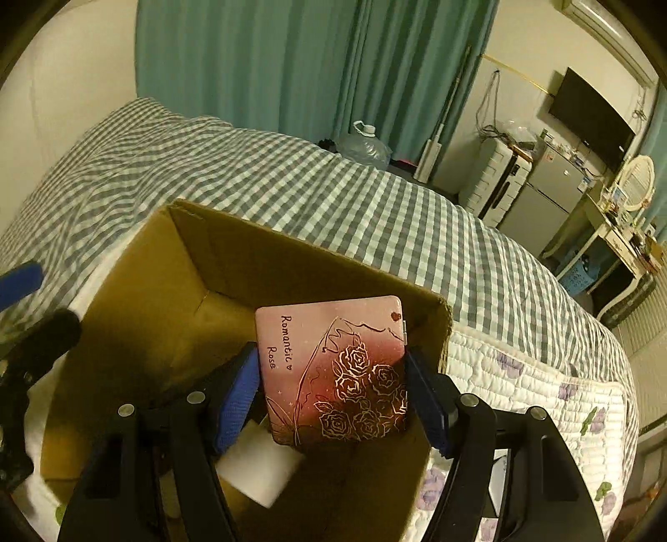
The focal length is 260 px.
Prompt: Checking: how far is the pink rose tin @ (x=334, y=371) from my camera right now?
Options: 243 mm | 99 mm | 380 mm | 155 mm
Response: 99 mm

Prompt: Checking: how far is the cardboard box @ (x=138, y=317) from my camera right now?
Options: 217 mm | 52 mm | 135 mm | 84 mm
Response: 135 mm

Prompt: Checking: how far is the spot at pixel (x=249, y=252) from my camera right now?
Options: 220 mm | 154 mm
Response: 154 mm

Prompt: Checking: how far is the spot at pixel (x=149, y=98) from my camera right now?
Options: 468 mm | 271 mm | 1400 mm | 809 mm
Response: 468 mm

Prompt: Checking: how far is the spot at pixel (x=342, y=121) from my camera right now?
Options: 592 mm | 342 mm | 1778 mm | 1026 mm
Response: 1778 mm

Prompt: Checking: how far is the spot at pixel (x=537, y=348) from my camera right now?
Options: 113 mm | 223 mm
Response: 223 mm

